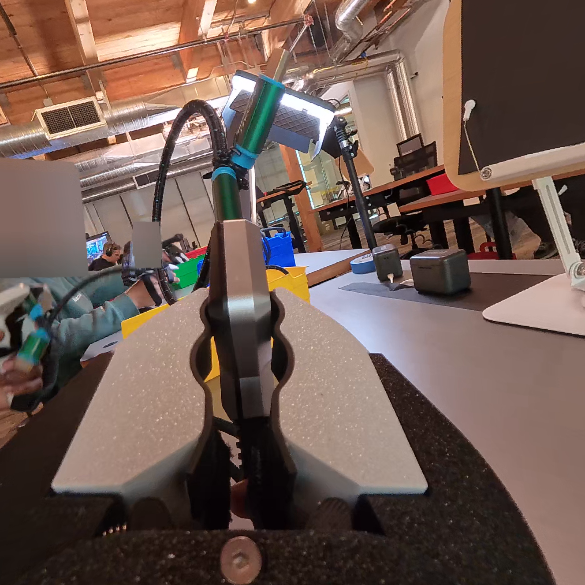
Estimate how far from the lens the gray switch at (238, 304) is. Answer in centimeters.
10.4
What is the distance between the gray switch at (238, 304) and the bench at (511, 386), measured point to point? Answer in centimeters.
29.6
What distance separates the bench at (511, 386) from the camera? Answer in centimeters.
31.5
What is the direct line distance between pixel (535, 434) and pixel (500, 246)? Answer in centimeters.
153.8
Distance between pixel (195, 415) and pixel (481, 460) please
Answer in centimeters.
5.7
